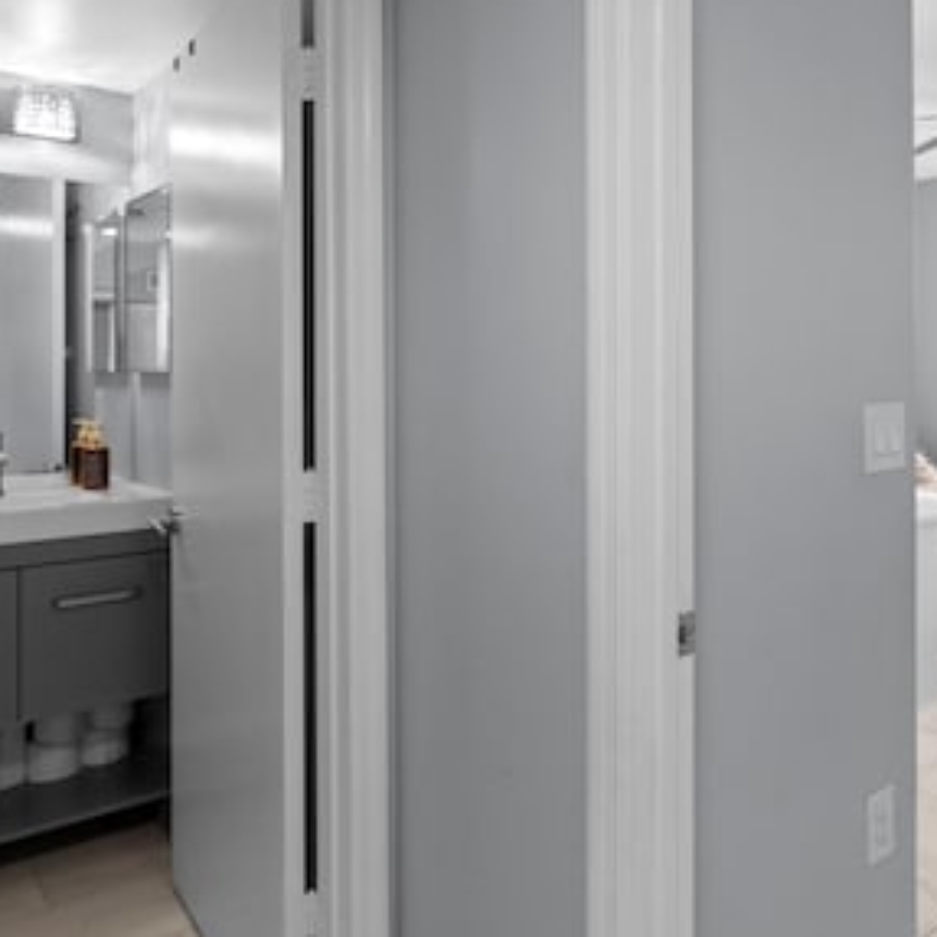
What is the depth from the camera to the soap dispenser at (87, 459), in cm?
305.5
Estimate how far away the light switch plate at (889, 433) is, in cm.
179.6
